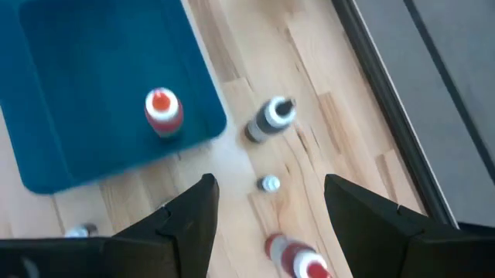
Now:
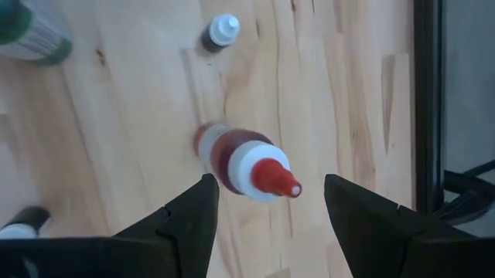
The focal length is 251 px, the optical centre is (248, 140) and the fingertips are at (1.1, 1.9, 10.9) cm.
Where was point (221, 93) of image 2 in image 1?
[275, 214]
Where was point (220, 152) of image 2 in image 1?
[287, 259]
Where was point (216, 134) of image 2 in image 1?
[281, 247]
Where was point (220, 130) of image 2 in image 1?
[282, 244]
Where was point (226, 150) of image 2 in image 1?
[290, 257]
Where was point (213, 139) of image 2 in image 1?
[280, 250]
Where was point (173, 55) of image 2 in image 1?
[243, 199]
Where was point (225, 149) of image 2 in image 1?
[289, 256]
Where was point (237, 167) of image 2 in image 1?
[298, 268]
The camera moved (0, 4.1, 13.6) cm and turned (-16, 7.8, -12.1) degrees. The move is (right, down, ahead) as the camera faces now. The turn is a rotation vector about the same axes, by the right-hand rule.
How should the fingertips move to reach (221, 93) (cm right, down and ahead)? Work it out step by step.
Same point in image 1: (275, 214)
Lens distortion: small
Corrected for the turn = (275, 214) rotated by (16, -7.8, 12.1) degrees = (232, 142)
Disparity in y = 142 - 93 = 49 px
Pixels from centre = 142 - 140 = 2 px
Depth = (focal length · move down - pixels from centre · move ahead) / disparity = (251 · 4.1 - 2 · 13.6) / 49 = (1029.1 - 27.2) / 49 = 1001.9 / 49 = 20.4 cm
Right of the camera = (x - centre x) · depth / focal length = (221 - 248) · 20.4 / 251 = -2.2 cm
Down from the camera = (y - centre y) · depth / focal length = (93 - 140) · 20.4 / 251 = -3.8 cm
From the fingertips = (right, down, depth) - fingertips = (-2.2, -3.8, 20.4) - (1.1, 1.9, 10.9) = (-3.3, -5.7, 9.5) cm
Is that point where the fingertips would close? no
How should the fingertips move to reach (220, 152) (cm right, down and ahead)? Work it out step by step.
Same point in image 1: (287, 259)
Lens distortion: small, but the shift is too small to rely on once the turn is undone
Depth ≈ 13.1 cm
Right of the camera = (x - centre x) · depth / focal length = (220 - 248) · 13.1 / 251 = -1.5 cm
Down from the camera = (y - centre y) · depth / focal length = (152 - 140) · 13.1 / 251 = 0.6 cm
From the fingertips = (right, down, depth) - fingertips = (-1.5, 0.6, 13.1) - (1.1, 1.9, 10.9) = (-2.6, -1.3, 2.2) cm
Is that point where the fingertips would close? no
